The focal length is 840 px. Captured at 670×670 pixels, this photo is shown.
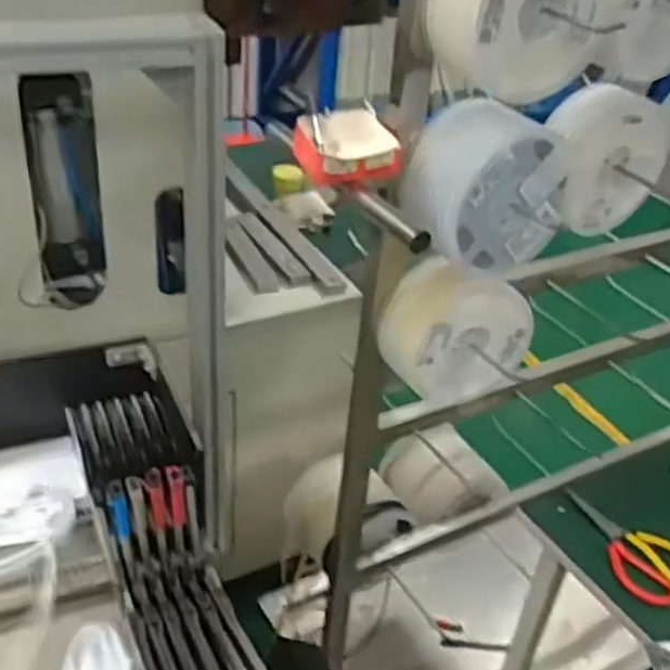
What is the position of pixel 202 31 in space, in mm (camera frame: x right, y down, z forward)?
(-107, -245, 694)

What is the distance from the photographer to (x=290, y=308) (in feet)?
4.98

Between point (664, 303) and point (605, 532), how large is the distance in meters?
0.63

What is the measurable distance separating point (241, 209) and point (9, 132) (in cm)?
68.4

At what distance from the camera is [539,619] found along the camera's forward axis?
117.4cm

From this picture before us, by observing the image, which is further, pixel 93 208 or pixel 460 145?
pixel 93 208

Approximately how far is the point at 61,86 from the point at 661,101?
747mm

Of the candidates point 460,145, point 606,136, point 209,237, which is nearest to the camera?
point 209,237

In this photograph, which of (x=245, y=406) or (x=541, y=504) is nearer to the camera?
(x=541, y=504)

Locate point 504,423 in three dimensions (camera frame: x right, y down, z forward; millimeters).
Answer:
(346, 180, 1709)

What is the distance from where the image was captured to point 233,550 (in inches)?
65.89

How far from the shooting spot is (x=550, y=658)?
190.2 cm

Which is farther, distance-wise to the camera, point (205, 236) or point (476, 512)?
point (476, 512)

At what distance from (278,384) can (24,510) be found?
675 mm

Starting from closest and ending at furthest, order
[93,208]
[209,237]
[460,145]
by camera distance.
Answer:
1. [209,237]
2. [460,145]
3. [93,208]

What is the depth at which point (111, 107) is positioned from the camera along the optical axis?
1.10m

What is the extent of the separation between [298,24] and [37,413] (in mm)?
730

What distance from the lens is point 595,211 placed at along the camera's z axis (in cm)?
108.5

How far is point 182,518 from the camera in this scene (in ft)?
2.67

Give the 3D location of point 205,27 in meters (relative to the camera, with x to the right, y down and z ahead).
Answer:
(-0.106, -0.251, 0.701)

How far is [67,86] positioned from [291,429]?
777 millimetres

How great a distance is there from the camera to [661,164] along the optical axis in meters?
1.10

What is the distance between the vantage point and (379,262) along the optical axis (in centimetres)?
102.1
